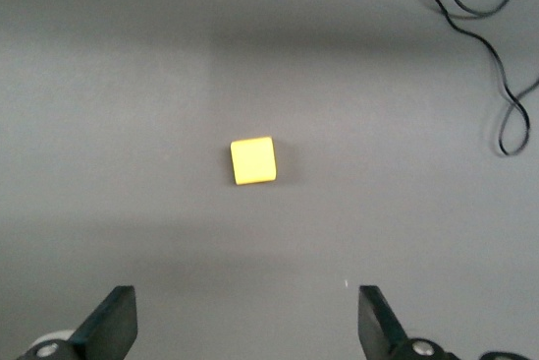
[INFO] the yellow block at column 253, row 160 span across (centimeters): 5.6
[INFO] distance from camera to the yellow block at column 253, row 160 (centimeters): 46.9
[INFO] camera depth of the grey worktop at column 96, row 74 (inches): 20.1
